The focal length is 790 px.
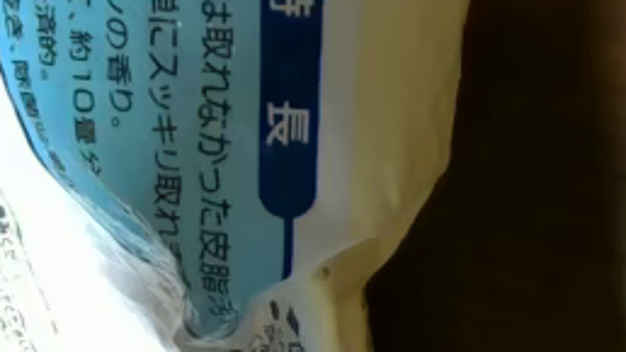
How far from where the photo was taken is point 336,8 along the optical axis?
0.07 meters

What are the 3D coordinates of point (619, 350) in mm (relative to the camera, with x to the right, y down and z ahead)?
(46, 26, 113)

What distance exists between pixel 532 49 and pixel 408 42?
4.0 cm

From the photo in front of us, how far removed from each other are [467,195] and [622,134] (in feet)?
0.08

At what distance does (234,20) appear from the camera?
0.07m

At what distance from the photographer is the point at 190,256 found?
0.08 metres

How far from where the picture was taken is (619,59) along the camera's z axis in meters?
0.10

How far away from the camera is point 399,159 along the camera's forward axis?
0.07 meters

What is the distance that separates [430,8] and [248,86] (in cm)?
1.8

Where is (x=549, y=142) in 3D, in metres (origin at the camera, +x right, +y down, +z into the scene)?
(0.034, -0.005, 0.109)

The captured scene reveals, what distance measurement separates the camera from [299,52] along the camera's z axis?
0.227ft

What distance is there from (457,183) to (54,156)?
6.0 cm

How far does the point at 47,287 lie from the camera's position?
0.12m

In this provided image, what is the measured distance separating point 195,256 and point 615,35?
6.1 cm

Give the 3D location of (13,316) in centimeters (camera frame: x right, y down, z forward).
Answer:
(-4.5, 2.2, 12.5)

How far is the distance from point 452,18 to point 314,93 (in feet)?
0.06

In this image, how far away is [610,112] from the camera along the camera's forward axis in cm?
10.3

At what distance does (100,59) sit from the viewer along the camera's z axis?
0.248 feet
